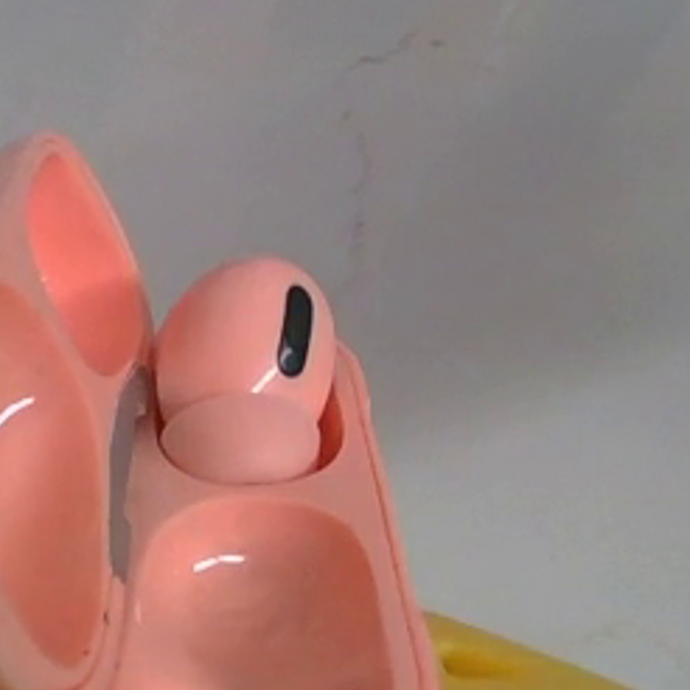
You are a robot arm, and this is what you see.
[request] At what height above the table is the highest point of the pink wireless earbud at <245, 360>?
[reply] 16.7 cm
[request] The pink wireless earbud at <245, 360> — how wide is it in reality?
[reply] 1.4 cm
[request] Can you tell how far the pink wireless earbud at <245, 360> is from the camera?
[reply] 8.5 cm
